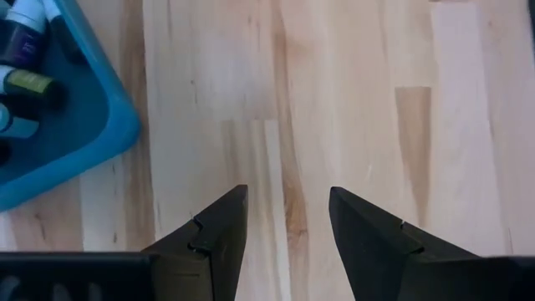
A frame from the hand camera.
What's the camera depth reading for the bottle located at 25,84? Round it. Tell me briefly. Close to 0.16 m.
For alignment with the bottle located at 25,84, how should the TCP move across and up or down in its own frame? Round it. Answer in a sentence. It needs 0.15 m to the left and 0.04 m up.
